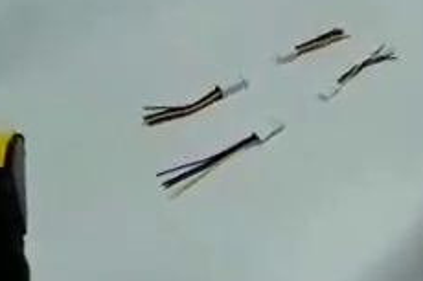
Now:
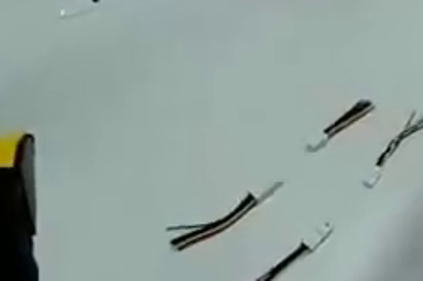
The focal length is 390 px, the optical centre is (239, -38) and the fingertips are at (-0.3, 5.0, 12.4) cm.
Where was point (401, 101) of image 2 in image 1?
[373, 35]
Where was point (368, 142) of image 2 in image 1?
[334, 62]
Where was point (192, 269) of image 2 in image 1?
[155, 142]
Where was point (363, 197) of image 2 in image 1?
[317, 106]
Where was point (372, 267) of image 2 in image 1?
[316, 163]
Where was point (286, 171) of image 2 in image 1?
[253, 73]
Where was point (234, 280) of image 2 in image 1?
[187, 155]
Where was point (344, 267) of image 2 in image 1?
[289, 159]
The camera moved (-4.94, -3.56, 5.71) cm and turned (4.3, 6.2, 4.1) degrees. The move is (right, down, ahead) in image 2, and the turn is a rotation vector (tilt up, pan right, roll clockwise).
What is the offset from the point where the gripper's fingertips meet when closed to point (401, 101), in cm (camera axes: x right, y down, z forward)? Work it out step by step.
Match in image 1: (373, 35)
Lens distortion: too large to triangulate
Estimated depth ≈ 32.3 cm
Right of the camera ≈ 15.1 cm
Down from the camera ≈ 12.9 cm
From the fingertips = (right, down, depth) − fingertips = (15.1, 12.9, 32.3) − (-0.3, 5.0, 12.4) = (15.4, 7.9, 19.9) cm
Between the fingers? no
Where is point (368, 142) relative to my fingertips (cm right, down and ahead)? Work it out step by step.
Match in image 1: (334, 62)
Lens distortion: too large to triangulate
Estimated depth ≈ 28.4 cm
Right of the camera ≈ 10.7 cm
Down from the camera ≈ 14.8 cm
From the fingertips = (right, down, depth) − fingertips = (10.7, 14.8, 28.4) − (-0.3, 5.0, 12.4) = (11.0, 9.8, 16.0) cm
Between the fingers? no
